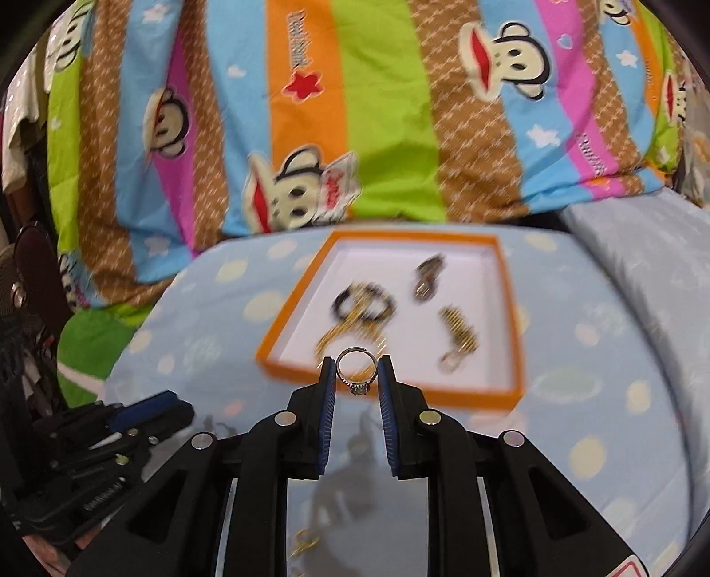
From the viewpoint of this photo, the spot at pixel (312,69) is 36.2 cm away.
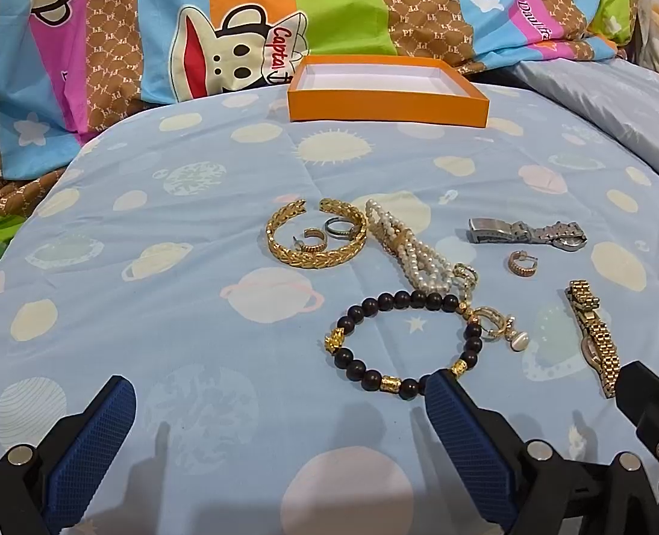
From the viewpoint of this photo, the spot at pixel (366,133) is 32.6 cm away.
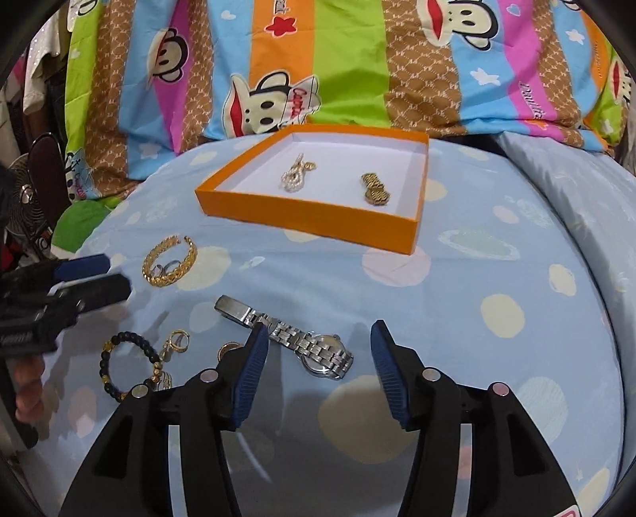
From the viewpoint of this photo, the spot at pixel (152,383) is 11.8 cm away.
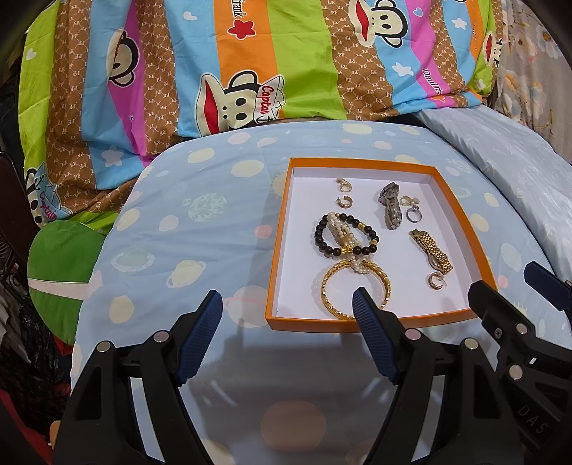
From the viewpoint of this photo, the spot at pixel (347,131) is 39.2 cm away.
